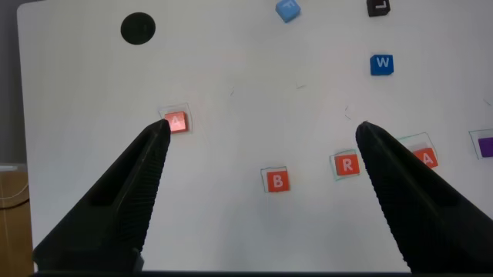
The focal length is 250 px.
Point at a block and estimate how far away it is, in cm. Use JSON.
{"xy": [380, 61], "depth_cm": 39.2}
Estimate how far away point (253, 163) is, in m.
0.39
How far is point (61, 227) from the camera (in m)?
0.07
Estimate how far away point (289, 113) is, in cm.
39.7
